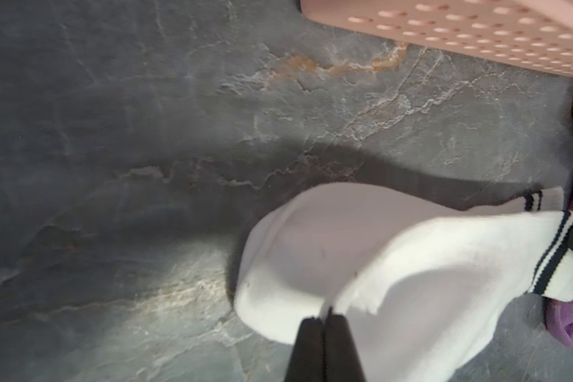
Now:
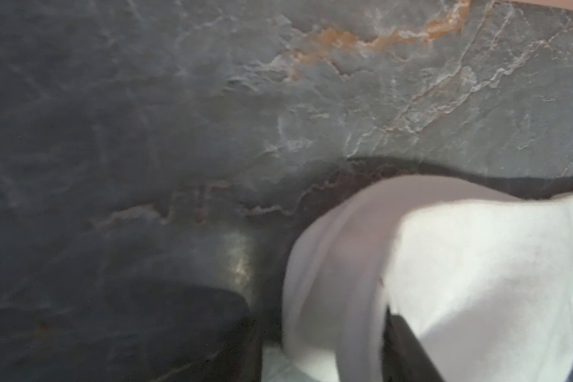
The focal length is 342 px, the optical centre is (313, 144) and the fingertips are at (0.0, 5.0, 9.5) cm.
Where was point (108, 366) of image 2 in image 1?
[115, 283]
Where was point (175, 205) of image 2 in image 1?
[174, 170]
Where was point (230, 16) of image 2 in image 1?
[226, 41]
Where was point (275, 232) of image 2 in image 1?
[246, 201]
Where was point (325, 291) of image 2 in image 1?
[271, 266]
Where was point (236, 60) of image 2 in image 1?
[228, 72]
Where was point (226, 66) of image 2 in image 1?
[220, 75]
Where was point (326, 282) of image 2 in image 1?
[273, 258]
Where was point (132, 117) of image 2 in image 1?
[152, 103]
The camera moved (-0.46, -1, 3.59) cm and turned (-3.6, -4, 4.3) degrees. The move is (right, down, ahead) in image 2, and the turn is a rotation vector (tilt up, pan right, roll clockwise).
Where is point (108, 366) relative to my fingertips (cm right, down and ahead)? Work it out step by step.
Match in image 1: (115, 283)
Lens distortion: small
Corrected for the turn = (115, 283) rotated by (3.6, 4, -4.3) degrees = (159, 267)
Shift in y = 267 - 366 = -99 px
Pixels from centre = 267 - 144 = 123 px
Depth = (focal length × move down - pixels from centre × move ahead) / shift = (342 × (-1) - 123 × 3.59) / (-99) = (-342 - 441.57) / (-99) = -783.57 / (-99) = 7.9 cm
Right of the camera ≈ -4.8 cm
Down from the camera ≈ 4.8 cm
From the fingertips = (right, down, depth) - fingertips = (-4.8, 4.8, 7.9) - (0.0, 5.0, 9.5) = (-4.8, -0.2, -1.6) cm
Would the fingertips close on that exact spot? maybe
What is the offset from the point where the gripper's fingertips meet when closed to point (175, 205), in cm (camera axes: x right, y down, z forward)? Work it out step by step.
Match in image 1: (174, 170)
Lens distortion: small
Corrected for the turn = (174, 170) rotated by (3.6, 4, -4.3) degrees = (203, 157)
Shift in y = 157 - 205 = -48 px
Pixels from centre = 157 - 144 = 13 px
Depth = (focal length × move down - pixels from centre × move ahead) / shift = (342 × (-1) - 13 × 3.59) / (-48) = (-342 - 46.67) / (-48) = -388.67 / (-48) = 8.1 cm
Right of the camera = (x - centre x) × depth / focal length = (175 - 313) × 8.1 / 342 = -3.3 cm
Down from the camera = (y - centre y) × depth / focal length = (205 - 144) × 8.1 / 342 = 1.4 cm
From the fingertips = (right, down, depth) - fingertips = (-3.3, 1.4, 8.1) - (0.0, 5.0, 9.5) = (-3.3, -3.6, -1.4) cm
Would the fingertips close on that exact spot? no
